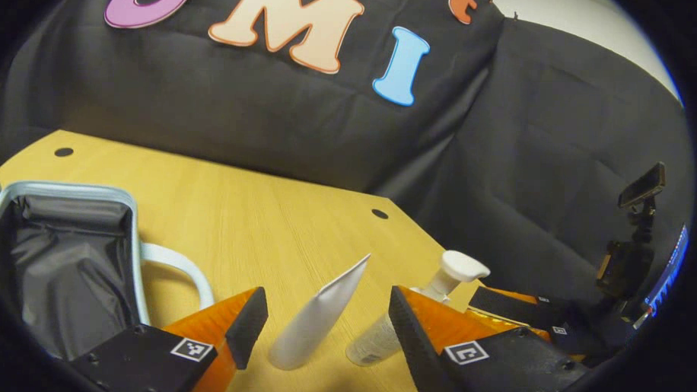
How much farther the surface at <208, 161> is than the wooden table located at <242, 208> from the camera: 123 millimeters.
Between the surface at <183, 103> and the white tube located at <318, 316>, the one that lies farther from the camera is the surface at <183, 103>.
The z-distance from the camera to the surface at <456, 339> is 78 millimeters.
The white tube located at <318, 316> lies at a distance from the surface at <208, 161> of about 567 millimeters.
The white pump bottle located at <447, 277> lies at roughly 155 millimeters from the camera.
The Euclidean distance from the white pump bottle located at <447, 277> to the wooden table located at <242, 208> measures 389 millimeters.
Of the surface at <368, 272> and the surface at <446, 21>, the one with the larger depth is the surface at <446, 21>.
